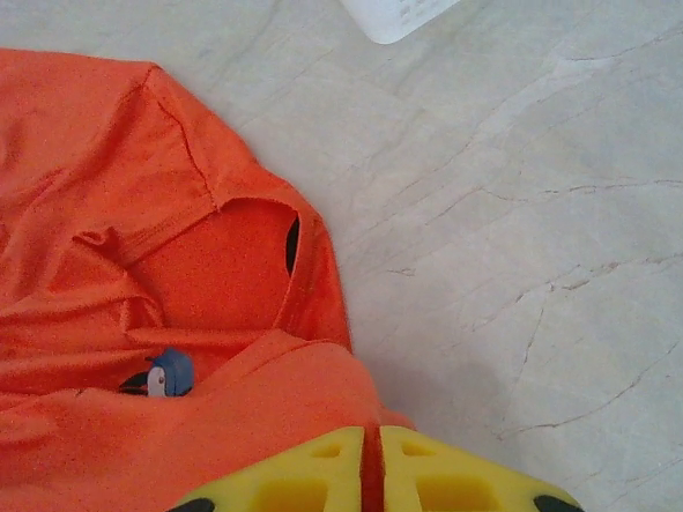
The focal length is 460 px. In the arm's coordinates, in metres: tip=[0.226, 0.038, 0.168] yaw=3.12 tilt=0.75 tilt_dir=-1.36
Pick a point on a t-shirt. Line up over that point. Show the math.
T-shirt: pixel (116, 231)
Going straight down, the gripper lands at: (434, 421)
Gap right in the image ≈ -0.202 m
Gap up in the image ≈ 0.120 m
Image right, in the arm's axes = (cos(yaw), sin(yaw)) = (cos(3.12), sin(3.12)) = (-1.000, 0.022)
Image up, in the arm's axes = (-sin(yaw), cos(yaw)) = (-0.022, -1.000)
Move = gap right × image right + gap up × image up = -0.202 × (-1.000, 0.022) + 0.120 × (-0.022, -1.000) = (0.199, -0.124) m
New position = tip + move = (0.226, 0.038) + (0.199, -0.124) = (0.425, -0.086) m
Length of the move = √(0.199² + (-0.124)²) = 0.234 m
Lined up to begin with (within 0.02 m)? 0.234 ≥ 0.02, so no
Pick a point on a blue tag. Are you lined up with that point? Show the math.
Blue tag: pixel (172, 372)
Going straight down, the gripper lands at: (434, 421)
Gap right in the image ≈ -0.150 m
Gap up in the image ≈ 0.028 m
Image right, in the arm's axes = (cos(yaw), sin(yaw)) = (cos(3.12), sin(3.12)) = (-1.000, 0.022)
Image up, in the arm's axes = (-sin(yaw), cos(yaw)) = (-0.022, -1.000)
Move = gap right × image right + gap up × image up = -0.150 × (-1.000, 0.022) + 0.028 × (-0.022, -1.000) = (0.149, -0.031) m
New position = tip + move = (0.226, 0.038) + (0.149, -0.031) = (0.375, 0.007) m
Length of the move = √(0.149² + (-0.031)²) = 0.152 m
Lined up (within 0.02 m)? 0.152 ≥ 0.02, so no
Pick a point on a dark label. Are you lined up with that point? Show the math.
Dark label: pixel (291, 245)
Going straight down, the gripper lands at: (434, 421)
Gap right in the image ≈ -0.080 m
Gap up in the image ≈ 0.102 m
Image right, in the arm's axes = (cos(yaw), sin(yaw)) = (cos(3.12), sin(3.12)) = (-1.000, 0.022)
Image up, in the arm's axes = (-sin(yaw), cos(yaw)) = (-0.022, -1.000)
Move = gap right × image right + gap up × image up = -0.080 × (-1.000, 0.022) + 0.102 × (-0.022, -1.000) = (0.078, -0.104) m
New position = tip + move = (0.226, 0.038) + (0.078, -0.104) = (0.304, -0.066) m
Length of the move = √(0.078² + (-0.104)²) = 0.130 m
Lined up (within 0.02 m)? 0.130 ≥ 0.02, so no
